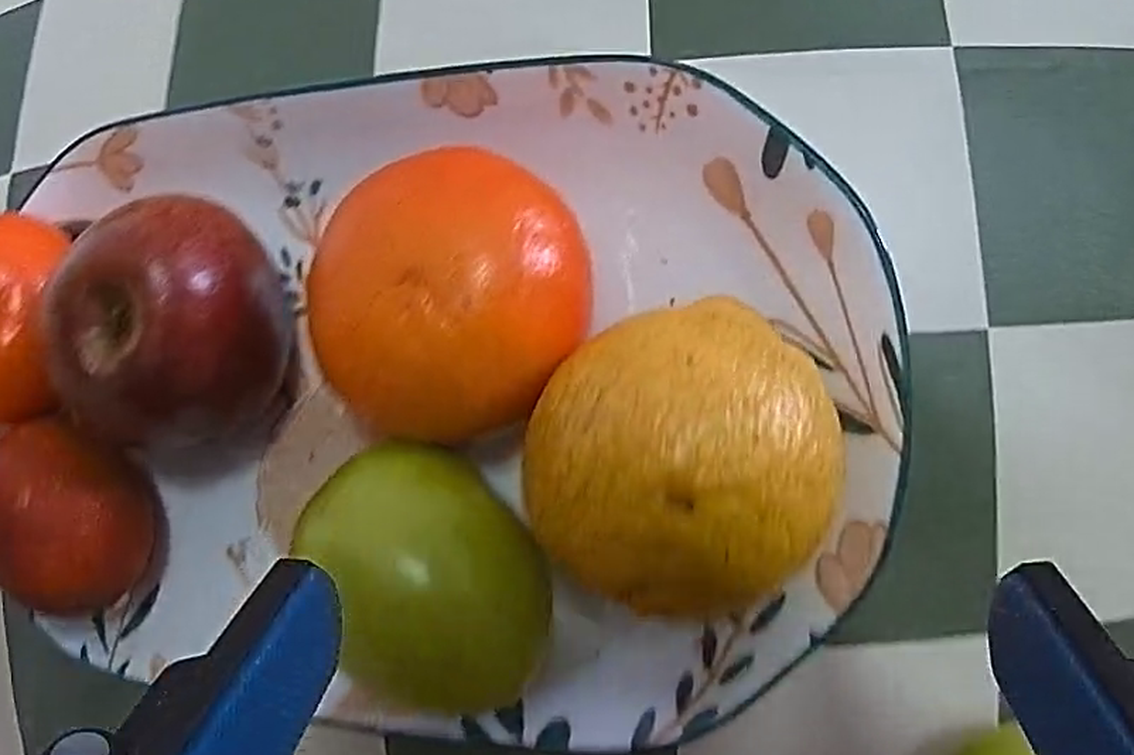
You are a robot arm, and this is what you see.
**What does the dimpled yellow citrus at <686, 464> measure across in millimetres?**
55

**In three-dimensional space, how far apart are the green fruit at <443, 584> and the oval floral-patterned ceramic plate at <694, 195> in millimetres?**
104

**Let me check the distance from the dimpled yellow citrus at <686, 464> to the orange fruit at <451, 266>. Answer in millimetres.**
60

